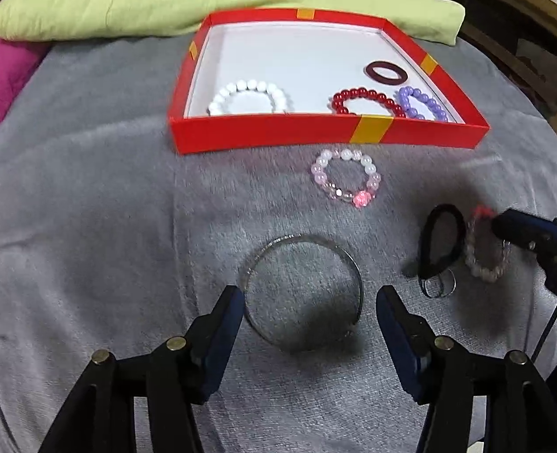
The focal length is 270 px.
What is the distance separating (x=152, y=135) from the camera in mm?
187

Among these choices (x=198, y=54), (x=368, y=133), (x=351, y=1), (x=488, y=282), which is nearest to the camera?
(x=488, y=282)

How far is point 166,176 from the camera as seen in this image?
16.6 centimetres

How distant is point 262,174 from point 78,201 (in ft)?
0.44

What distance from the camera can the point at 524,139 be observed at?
0.23 metres

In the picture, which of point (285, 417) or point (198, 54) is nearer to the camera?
point (285, 417)

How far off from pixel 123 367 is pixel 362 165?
0.574 ft

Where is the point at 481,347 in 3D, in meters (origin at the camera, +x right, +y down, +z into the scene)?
(0.120, 0.075, 0.117)

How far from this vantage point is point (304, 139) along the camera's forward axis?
17.6 cm

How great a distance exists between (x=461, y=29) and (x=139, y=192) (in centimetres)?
108.8

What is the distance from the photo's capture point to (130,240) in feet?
0.47

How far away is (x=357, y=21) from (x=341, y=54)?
12.1cm

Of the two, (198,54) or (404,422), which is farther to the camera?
(198,54)

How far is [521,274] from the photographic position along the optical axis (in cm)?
13.9

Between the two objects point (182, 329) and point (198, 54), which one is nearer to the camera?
point (182, 329)

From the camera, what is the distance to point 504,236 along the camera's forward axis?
138 millimetres

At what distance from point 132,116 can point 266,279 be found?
0.606 ft

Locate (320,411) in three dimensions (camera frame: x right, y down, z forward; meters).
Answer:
(0.018, 0.090, 0.108)

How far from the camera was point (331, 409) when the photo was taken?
109 mm

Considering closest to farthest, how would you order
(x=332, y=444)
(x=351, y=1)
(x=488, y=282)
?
(x=332, y=444) → (x=488, y=282) → (x=351, y=1)

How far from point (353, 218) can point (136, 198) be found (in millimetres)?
137

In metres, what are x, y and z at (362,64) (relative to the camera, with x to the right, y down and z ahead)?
(0.089, -0.179, 0.249)

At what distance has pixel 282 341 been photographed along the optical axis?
0.405 feet
